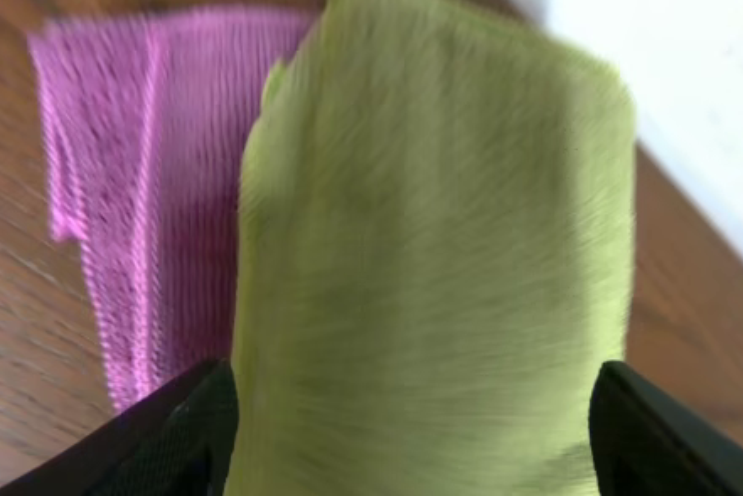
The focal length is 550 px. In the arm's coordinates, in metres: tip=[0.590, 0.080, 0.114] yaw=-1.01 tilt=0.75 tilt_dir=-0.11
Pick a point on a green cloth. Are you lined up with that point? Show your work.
Green cloth: at (435, 183)
Where the gripper would land if lowered straight down: (299, 342)
Gap right in the picture ≈ 0.037 m
Gap up in the picture ≈ 0.043 m
Picture right, in the arm's axes = (cos(yaw), sin(yaw)) = (cos(-1.01), sin(-1.01)) = (0.532, -0.847)
Picture up, in the arm's axes = (-sin(yaw), cos(yaw)) = (0.847, 0.532)
Move = gap right · picture right + gap up · picture up = 0.037 · (0.532, -0.847) + 0.043 · (0.847, 0.532) = (0.056, -0.008) m
Goal = tip + move = (0.590, 0.080) + (0.056, -0.008) = (0.646, 0.072) m
Distance to move = √(0.056² + (-0.008)²) = 0.057 m
Lined up (within 0.02 m)? 0.057 ≥ 0.02, so no
